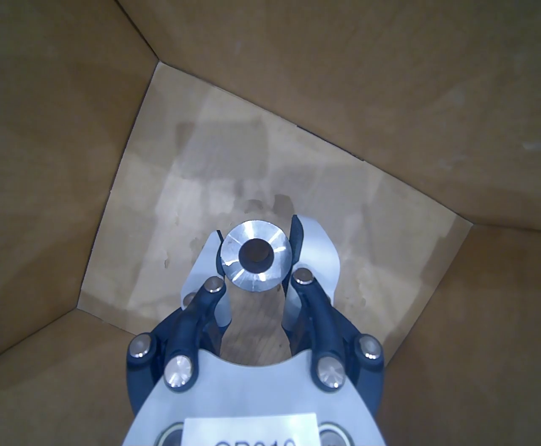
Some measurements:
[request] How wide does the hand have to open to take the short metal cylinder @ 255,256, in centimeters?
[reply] 3.6 centimeters
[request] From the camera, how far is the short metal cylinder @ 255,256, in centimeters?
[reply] 10.2 centimeters
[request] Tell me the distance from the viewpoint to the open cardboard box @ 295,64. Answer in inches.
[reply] 3.7 inches
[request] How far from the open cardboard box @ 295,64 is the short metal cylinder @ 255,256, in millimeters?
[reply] 95 millimeters
